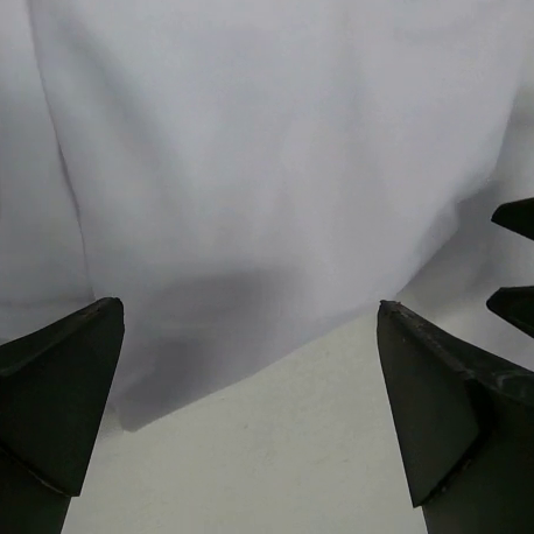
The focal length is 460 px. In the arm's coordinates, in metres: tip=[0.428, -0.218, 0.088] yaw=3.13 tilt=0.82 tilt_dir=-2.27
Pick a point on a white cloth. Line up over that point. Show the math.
White cloth: at (240, 155)
Going straight down, the gripper lands at: (162, 258)
Offset right in the picture ~ 0.041 m
Offset up in the picture ~ 0.043 m
Picture right, in the arm's axes = (cos(yaw), sin(yaw)) = (cos(3.13), sin(3.13)) = (-1.000, 0.012)
Picture up, in the arm's axes = (-sin(yaw), cos(yaw)) = (-0.012, -1.000)
Move = offset right * picture right + offset up * picture up = 0.041 * (-1.000, 0.012) + 0.043 * (-0.012, -1.000) = (-0.042, -0.043) m
Target = tip + move = (0.428, -0.218) + (-0.042, -0.043) = (0.386, -0.261) m
Distance to move = sqrt((-0.042)**2 + (-0.043)**2) = 0.060 m
Already lined up (within 0.02 m)? 0.060 >= 0.02, so no
